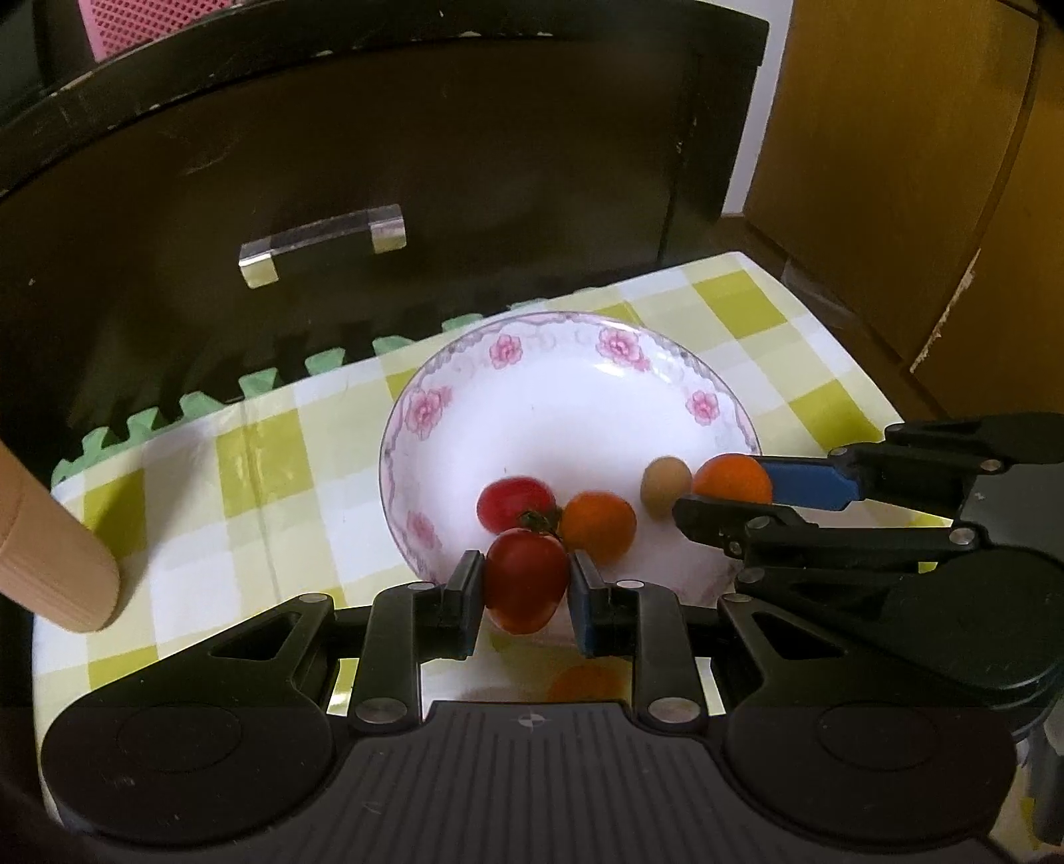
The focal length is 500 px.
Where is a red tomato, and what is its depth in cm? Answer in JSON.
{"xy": [516, 502], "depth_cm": 21.4}
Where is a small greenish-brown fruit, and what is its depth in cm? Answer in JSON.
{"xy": [665, 484], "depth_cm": 22.4}
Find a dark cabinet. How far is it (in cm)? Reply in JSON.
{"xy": [466, 167], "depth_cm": 23.8}
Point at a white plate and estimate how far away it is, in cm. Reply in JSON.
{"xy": [572, 406], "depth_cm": 27.3}
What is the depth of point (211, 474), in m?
0.243
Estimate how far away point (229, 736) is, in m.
0.048
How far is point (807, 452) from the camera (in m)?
0.270
